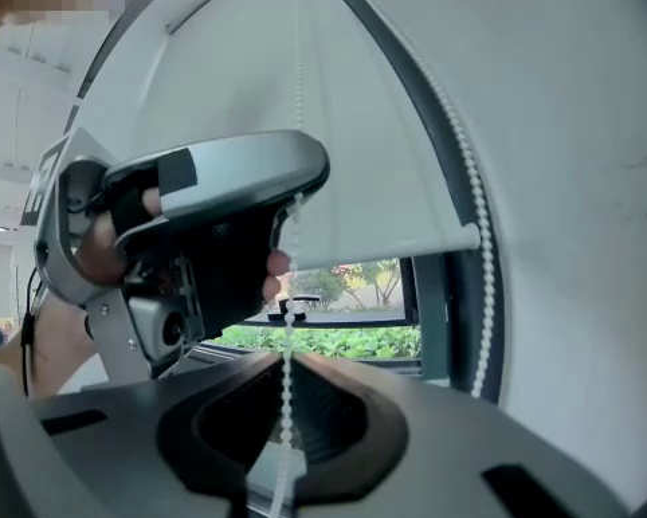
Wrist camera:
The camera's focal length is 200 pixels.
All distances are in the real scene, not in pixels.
distance point column 189, row 283 to point column 438, row 154 - 26.1 cm
farther one between point column 377, row 305 and point column 160, row 375 - Point column 377, row 305
camera-to-point column 206, row 322 distance - 11.8 cm
depth reading for point column 438, row 154 - 19.5 cm
measured distance point column 377, row 305 to point column 270, row 330 - 31.5 cm
farther target (point column 189, row 283, point column 459, row 353) - Point column 459, row 353
viewer distance to point column 270, row 330 - 57.0 cm
point column 206, row 322 ↔ point column 459, row 353 distance - 25.7 cm
